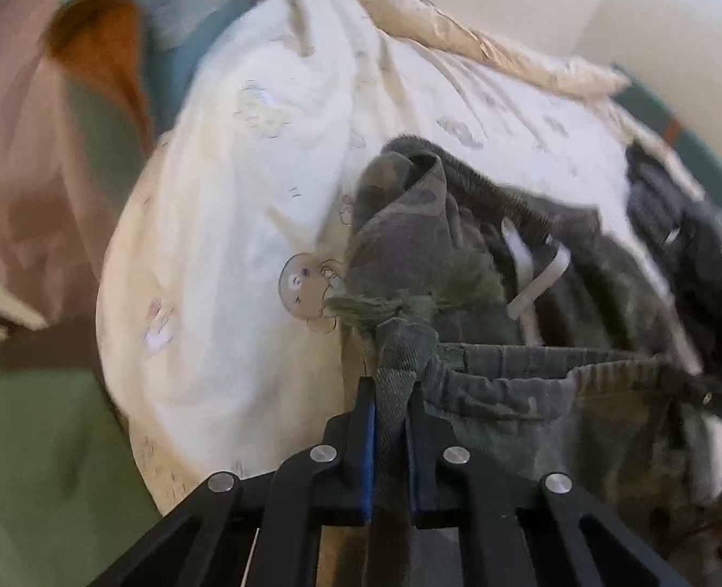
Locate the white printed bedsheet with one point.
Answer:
(224, 203)

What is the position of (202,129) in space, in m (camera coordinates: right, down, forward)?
(-0.104, -0.106, 0.178)

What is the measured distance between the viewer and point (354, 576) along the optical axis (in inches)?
3.79

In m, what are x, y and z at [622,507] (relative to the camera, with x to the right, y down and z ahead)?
(0.173, 0.144, 0.134)

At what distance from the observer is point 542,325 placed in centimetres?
21.4

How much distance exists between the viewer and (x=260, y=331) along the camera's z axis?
0.580ft

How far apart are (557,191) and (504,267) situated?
0.255 metres

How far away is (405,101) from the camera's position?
38.4 centimetres

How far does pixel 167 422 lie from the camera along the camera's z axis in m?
0.137

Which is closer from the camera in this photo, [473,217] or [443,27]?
[473,217]

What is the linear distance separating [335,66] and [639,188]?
0.527m

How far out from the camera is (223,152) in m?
0.185

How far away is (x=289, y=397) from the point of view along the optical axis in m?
0.169

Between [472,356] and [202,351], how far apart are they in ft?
0.461

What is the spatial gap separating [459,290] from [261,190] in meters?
0.139

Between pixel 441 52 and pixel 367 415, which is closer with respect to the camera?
pixel 367 415

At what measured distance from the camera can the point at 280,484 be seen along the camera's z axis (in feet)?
0.207
